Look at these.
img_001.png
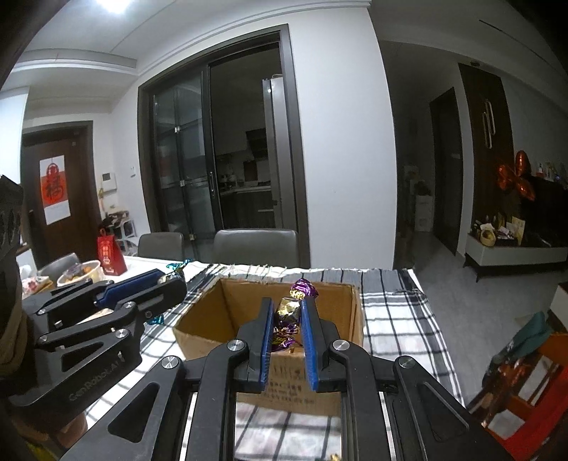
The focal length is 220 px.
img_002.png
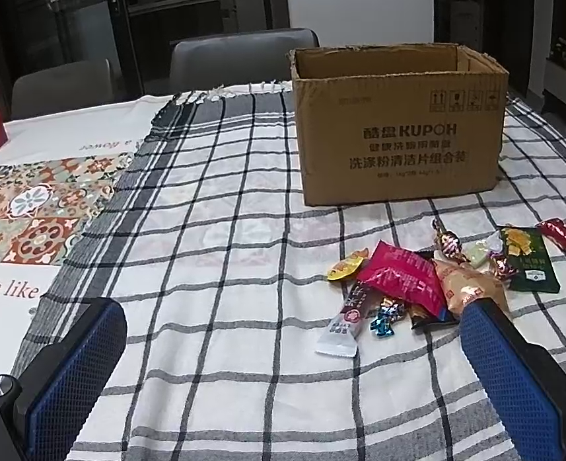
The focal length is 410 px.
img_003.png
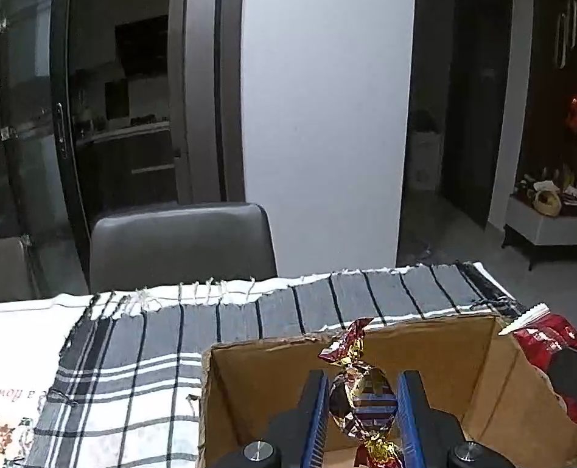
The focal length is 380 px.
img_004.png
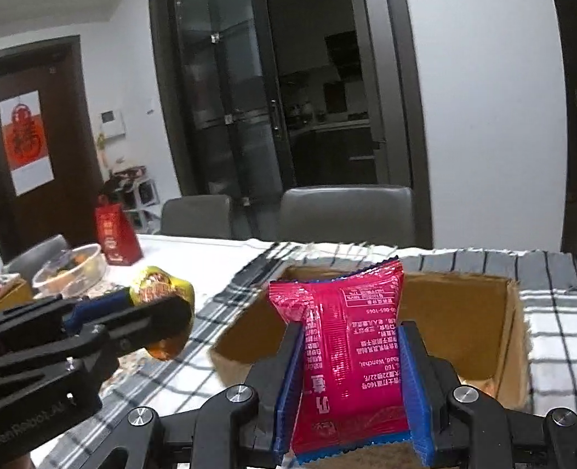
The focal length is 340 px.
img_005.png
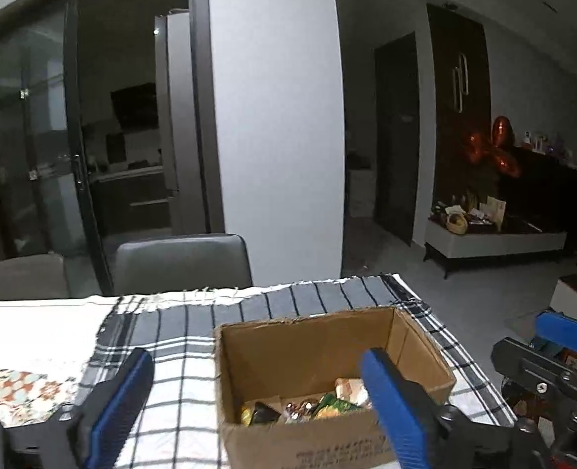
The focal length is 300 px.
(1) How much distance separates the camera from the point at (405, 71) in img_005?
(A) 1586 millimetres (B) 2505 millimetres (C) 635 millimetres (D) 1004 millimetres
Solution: (B)
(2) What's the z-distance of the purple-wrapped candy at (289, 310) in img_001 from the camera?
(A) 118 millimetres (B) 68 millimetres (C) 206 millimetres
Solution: (A)
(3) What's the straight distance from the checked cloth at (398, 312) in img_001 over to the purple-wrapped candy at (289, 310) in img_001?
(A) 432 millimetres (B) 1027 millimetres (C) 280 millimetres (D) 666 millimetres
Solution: (A)
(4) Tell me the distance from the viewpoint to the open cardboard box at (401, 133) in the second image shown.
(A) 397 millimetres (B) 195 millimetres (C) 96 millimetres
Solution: (A)
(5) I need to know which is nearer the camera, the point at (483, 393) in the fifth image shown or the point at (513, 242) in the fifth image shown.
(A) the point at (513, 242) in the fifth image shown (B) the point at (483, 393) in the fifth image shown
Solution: (B)
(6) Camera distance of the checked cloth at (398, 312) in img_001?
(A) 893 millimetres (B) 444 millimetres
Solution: (B)
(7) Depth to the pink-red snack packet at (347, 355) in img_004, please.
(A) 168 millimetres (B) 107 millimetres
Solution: (B)
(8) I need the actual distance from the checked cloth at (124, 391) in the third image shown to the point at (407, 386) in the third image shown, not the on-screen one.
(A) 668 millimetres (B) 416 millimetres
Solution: (B)
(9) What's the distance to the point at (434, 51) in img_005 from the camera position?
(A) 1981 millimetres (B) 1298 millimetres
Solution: (A)
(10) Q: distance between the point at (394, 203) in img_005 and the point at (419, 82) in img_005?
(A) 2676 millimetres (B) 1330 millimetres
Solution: (B)
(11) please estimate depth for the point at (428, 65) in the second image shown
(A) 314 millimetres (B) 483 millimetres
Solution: (B)
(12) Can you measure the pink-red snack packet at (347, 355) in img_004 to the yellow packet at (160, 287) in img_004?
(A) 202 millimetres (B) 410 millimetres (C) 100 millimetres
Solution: (C)
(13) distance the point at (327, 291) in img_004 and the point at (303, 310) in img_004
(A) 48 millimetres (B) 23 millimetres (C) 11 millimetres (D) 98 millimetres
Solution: (C)
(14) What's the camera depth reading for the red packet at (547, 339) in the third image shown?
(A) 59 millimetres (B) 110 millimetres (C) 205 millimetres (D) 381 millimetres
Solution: (B)
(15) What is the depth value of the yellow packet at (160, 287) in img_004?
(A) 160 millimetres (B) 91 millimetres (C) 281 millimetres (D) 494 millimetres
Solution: (A)
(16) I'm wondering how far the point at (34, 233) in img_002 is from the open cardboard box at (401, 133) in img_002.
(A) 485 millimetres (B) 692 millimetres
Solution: (A)
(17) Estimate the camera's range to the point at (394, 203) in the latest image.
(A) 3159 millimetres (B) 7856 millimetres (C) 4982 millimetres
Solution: (A)
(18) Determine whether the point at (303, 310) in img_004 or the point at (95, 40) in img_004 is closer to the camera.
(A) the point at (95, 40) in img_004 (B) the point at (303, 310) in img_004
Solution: (B)
